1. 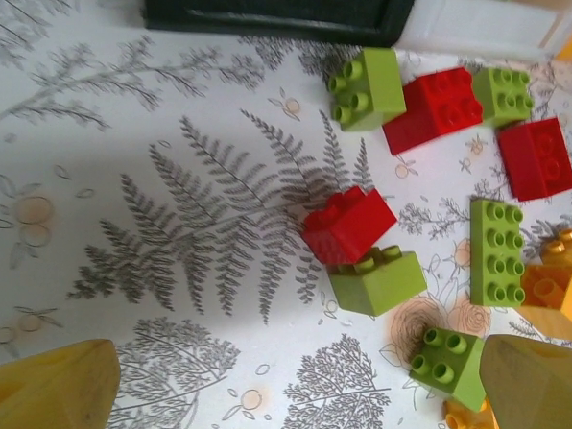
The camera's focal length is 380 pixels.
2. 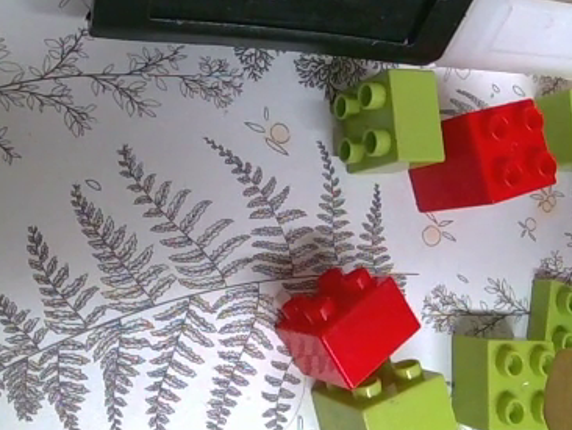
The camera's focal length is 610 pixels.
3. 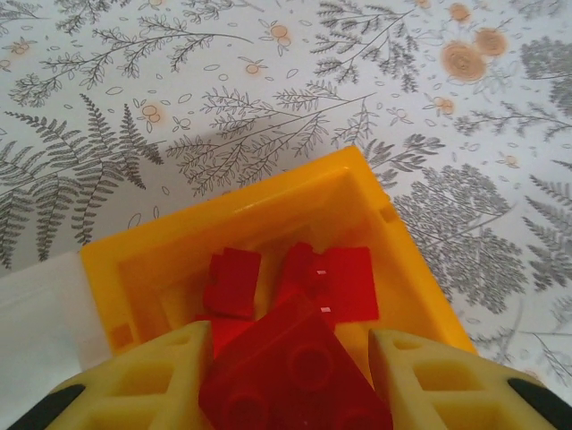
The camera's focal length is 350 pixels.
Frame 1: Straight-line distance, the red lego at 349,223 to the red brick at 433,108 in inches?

2.9 inches

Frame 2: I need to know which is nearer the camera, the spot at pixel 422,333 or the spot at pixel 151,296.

The spot at pixel 151,296

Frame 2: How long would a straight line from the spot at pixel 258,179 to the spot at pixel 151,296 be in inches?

2.1 inches

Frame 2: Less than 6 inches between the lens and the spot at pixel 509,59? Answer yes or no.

No

